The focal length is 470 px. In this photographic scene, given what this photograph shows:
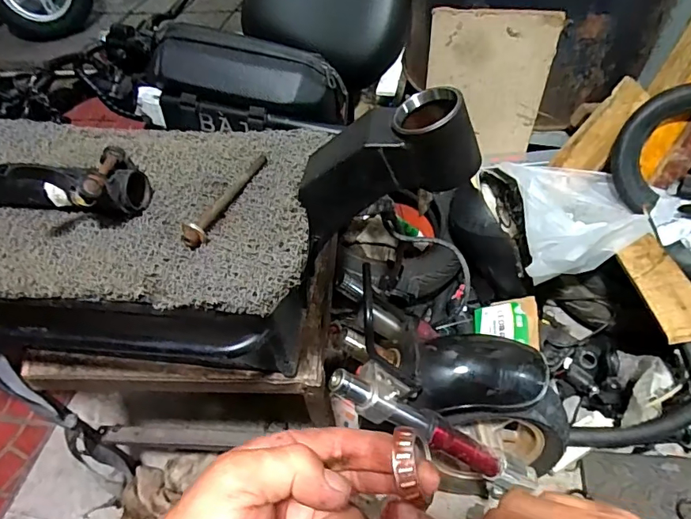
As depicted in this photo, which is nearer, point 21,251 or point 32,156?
point 21,251

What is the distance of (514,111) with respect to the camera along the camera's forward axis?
38.75 inches

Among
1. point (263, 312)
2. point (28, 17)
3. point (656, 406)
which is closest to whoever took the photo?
point (263, 312)

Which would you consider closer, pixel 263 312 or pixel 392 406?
pixel 263 312

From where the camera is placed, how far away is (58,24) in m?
2.006

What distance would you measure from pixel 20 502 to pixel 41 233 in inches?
24.25

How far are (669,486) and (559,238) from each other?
0.415 metres

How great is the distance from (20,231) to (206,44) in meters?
0.412

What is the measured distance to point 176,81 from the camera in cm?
69.4

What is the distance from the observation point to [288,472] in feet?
0.735

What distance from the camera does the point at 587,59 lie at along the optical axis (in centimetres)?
90.7

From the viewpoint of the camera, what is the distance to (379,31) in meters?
0.763

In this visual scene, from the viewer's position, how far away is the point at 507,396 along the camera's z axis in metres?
0.578

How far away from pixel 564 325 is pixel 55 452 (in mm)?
999

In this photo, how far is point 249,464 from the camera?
22.1 cm

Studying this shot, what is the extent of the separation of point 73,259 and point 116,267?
0.150ft

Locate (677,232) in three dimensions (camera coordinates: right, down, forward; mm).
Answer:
(593, -47, 833)

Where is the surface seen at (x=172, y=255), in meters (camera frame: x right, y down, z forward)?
(-0.141, -0.004, 0.380)

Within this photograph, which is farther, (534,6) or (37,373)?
(534,6)

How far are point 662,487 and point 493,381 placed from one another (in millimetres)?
390

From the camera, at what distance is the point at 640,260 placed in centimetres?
79.7

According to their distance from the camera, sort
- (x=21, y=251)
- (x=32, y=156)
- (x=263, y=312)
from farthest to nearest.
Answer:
(x=32, y=156), (x=21, y=251), (x=263, y=312)

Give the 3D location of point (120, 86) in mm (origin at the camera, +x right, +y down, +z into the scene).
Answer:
(-350, -269, 727)
